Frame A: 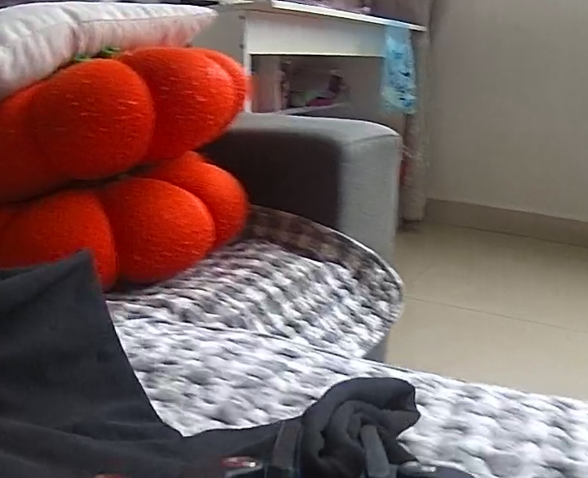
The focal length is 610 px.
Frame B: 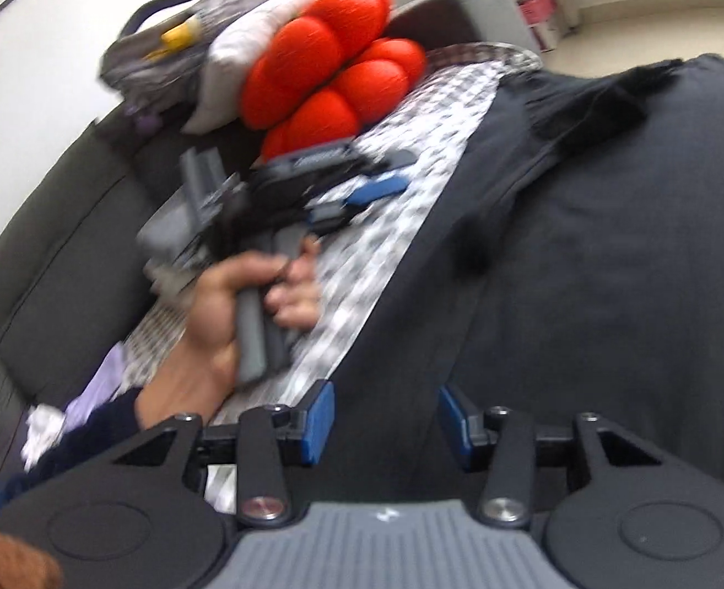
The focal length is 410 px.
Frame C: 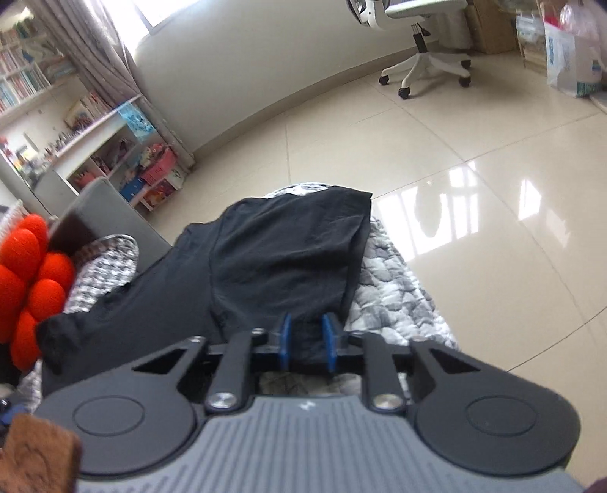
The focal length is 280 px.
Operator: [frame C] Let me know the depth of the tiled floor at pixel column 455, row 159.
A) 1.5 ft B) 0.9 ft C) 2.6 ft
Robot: C)
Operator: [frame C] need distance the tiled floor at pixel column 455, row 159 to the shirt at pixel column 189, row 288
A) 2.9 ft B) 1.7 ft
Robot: A)
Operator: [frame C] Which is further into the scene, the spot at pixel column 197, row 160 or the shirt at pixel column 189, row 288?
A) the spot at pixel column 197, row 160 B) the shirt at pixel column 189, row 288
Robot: A)
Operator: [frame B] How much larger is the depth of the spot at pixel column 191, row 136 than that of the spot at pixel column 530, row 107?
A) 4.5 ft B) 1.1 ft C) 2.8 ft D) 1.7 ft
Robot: D)
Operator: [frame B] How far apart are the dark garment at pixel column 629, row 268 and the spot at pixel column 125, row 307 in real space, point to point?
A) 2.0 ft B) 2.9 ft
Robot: B)
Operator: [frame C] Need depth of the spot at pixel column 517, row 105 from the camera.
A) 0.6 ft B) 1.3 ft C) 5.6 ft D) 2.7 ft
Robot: D)
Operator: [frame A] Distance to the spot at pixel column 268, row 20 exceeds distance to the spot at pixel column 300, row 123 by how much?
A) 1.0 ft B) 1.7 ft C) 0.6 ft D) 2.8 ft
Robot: B)
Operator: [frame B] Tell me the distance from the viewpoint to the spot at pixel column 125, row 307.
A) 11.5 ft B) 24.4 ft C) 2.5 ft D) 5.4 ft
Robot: C)
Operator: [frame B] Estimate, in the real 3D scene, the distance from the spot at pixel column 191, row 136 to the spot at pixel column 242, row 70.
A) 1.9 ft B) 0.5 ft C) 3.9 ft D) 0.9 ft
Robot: D)
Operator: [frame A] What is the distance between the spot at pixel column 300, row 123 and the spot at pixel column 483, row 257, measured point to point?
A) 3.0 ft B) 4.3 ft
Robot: B)
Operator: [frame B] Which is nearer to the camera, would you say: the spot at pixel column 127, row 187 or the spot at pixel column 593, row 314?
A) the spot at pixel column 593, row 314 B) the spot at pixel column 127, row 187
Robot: A)
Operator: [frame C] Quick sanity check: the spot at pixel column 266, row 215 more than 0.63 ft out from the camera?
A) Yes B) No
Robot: A)
